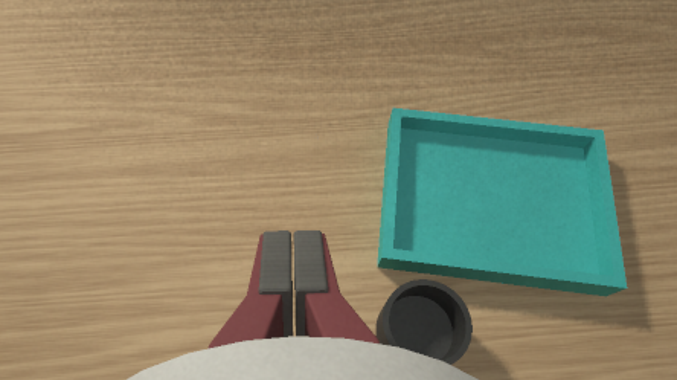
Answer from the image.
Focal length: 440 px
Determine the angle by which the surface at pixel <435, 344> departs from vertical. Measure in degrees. About 90°.
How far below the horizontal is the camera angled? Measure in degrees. About 62°.
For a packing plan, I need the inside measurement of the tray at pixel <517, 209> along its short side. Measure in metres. About 0.062 metres.
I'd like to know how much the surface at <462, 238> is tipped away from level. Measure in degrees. About 0°.
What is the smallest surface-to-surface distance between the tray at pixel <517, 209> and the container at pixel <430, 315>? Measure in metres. About 0.009 metres.
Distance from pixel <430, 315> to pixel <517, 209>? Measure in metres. About 0.060 metres.
